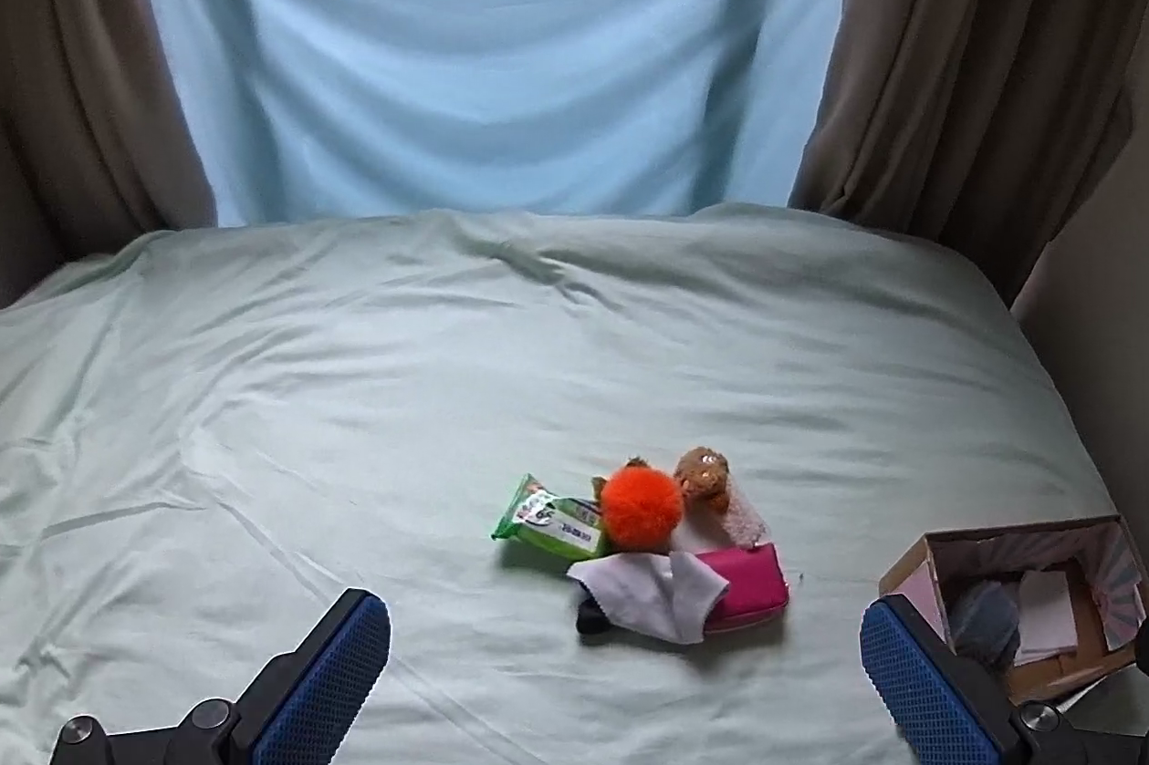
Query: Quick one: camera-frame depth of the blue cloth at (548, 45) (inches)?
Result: about 31.0 inches
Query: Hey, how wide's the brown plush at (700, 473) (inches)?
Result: about 2.1 inches
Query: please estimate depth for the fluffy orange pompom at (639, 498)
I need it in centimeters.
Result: about 47.9 centimeters
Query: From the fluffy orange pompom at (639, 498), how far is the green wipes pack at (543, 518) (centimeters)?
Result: about 8.6 centimeters
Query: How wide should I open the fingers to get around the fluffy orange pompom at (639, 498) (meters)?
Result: about 0.072 meters
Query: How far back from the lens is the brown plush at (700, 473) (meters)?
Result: about 0.527 meters
